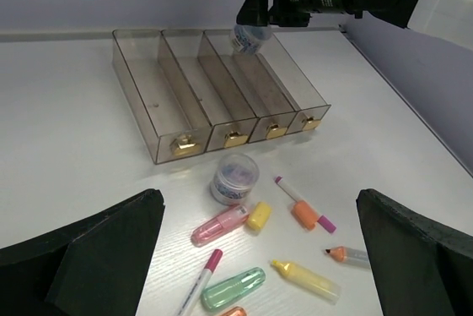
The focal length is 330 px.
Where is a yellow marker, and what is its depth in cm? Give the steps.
Location: (291, 272)
Edge pixels: (272, 261), (339, 295)
Span in pixels = √((339 − 272)² + (295 − 261)²) = 75 px
True span ≈ 10.3 cm
Depth = focal length × true span ÷ span in pixels = 330 × 10.3 ÷ 75 = 45.3 cm
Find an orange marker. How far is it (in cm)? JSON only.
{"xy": [351, 256], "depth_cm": 48.8}
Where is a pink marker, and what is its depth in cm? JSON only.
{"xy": [194, 294], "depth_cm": 37.8}
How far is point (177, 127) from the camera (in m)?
0.520
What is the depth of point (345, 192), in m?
0.571
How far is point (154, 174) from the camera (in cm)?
45.7
